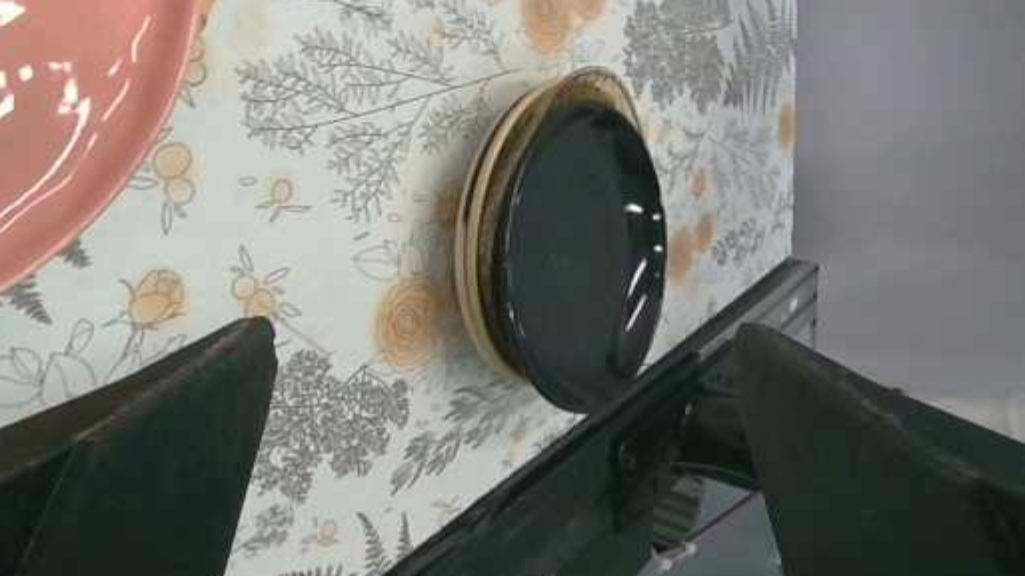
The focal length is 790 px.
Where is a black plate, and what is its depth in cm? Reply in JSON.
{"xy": [580, 229], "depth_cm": 38.9}
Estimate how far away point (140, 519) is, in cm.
9.6
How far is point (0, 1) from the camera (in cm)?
17.6
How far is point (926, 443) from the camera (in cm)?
8.7
